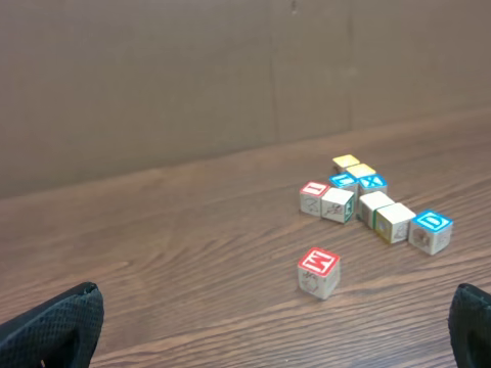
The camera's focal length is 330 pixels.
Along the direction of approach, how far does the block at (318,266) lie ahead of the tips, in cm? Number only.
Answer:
16.9
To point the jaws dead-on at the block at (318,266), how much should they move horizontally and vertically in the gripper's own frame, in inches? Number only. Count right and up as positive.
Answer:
+1.7, -5.0
